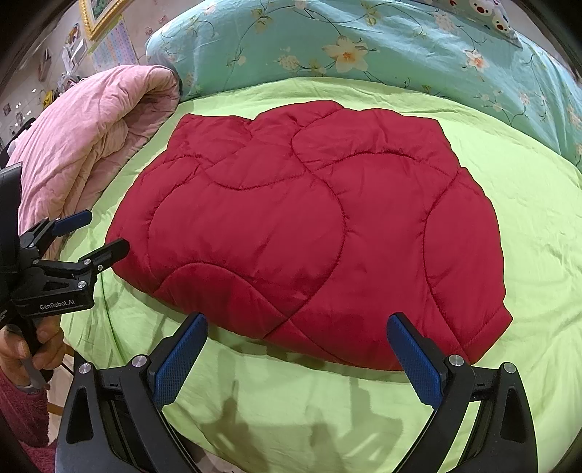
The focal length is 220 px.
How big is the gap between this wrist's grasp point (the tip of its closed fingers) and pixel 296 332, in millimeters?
30

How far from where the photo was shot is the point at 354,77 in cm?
39.8

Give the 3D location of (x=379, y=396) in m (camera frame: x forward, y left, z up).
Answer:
(0.142, -0.068, -0.117)

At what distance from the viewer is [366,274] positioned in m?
0.136

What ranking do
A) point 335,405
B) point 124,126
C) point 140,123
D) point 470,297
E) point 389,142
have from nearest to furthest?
point 470,297, point 335,405, point 389,142, point 124,126, point 140,123

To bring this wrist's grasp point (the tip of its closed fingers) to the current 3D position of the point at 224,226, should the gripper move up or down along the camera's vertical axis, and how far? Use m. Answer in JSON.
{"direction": "up", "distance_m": 0.055}

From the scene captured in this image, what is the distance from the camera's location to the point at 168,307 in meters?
0.238

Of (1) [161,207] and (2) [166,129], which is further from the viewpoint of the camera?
(2) [166,129]

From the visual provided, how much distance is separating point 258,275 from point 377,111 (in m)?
0.248

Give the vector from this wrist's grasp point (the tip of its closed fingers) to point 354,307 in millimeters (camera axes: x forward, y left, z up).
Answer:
(5, -36, 0)

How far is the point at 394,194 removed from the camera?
0.156 metres

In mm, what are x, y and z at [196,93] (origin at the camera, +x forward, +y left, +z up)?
(529, 308, 492)

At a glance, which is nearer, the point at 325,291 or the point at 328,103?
the point at 325,291

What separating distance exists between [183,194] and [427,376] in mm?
236

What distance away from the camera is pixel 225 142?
24.9 cm

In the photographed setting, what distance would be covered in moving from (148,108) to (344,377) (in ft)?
2.763

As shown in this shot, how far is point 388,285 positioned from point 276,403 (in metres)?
0.134

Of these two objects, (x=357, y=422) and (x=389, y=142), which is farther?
(x=389, y=142)

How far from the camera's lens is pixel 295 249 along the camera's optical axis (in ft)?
0.489

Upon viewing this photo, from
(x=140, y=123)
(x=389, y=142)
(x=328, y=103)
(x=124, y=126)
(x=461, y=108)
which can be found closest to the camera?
(x=389, y=142)

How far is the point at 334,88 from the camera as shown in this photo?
41.6 cm

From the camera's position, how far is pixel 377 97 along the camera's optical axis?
1.296 ft

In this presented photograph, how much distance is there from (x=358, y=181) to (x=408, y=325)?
117 millimetres

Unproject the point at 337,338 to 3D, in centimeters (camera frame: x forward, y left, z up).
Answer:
(13.8, -2.8, -5.8)

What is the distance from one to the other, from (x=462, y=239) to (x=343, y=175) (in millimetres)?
108

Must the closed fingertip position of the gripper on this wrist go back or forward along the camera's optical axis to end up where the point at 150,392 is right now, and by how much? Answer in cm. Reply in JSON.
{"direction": "back", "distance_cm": 8.0}

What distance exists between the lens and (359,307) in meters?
0.133
